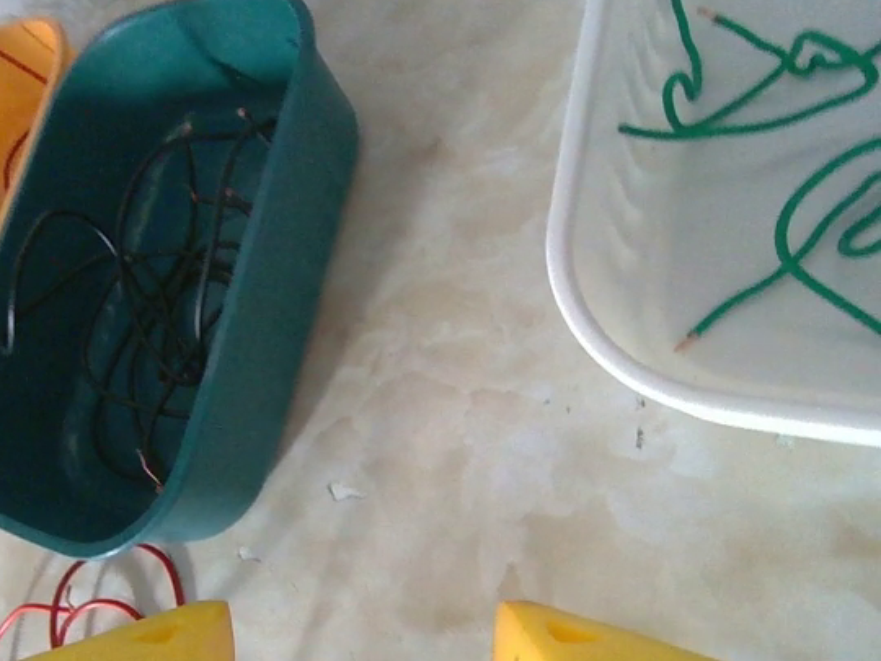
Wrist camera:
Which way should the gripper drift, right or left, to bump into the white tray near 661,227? right
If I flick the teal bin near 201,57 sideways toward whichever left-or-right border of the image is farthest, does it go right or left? right
